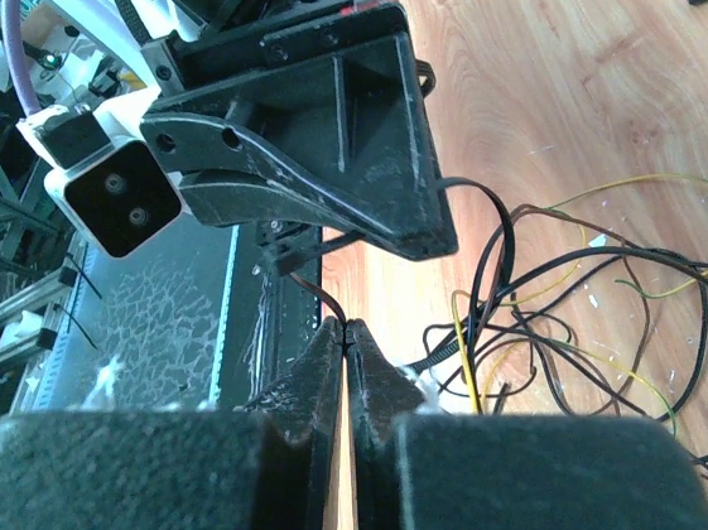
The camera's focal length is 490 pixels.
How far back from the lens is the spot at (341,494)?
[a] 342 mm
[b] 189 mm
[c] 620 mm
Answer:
a
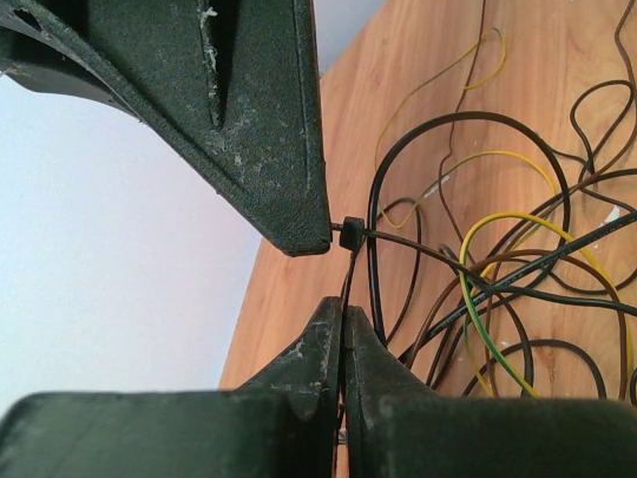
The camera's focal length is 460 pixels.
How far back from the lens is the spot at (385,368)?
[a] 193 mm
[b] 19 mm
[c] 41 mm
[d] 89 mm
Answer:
d
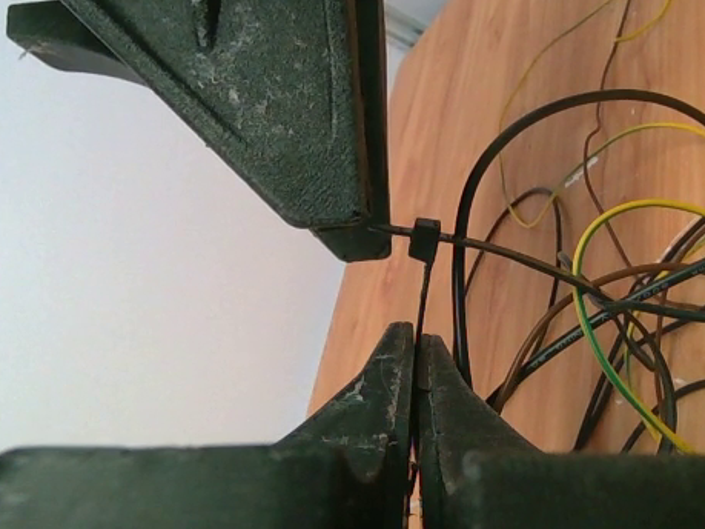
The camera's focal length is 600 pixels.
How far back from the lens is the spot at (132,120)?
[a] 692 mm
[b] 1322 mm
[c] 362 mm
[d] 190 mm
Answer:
a
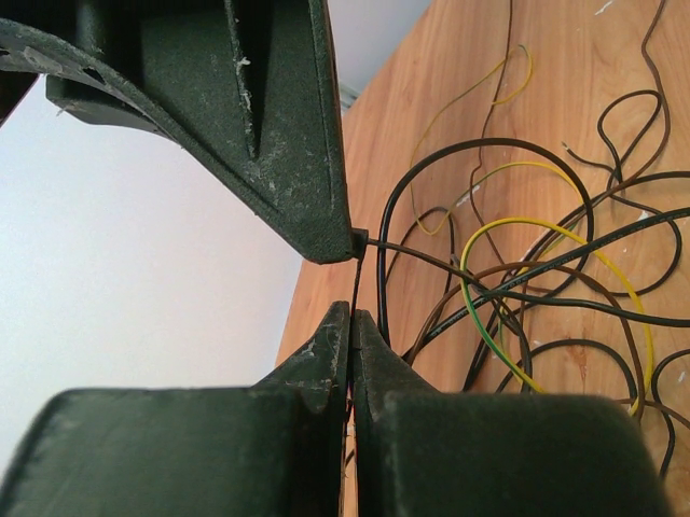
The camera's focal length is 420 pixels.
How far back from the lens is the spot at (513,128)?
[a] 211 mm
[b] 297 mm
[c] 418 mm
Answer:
b
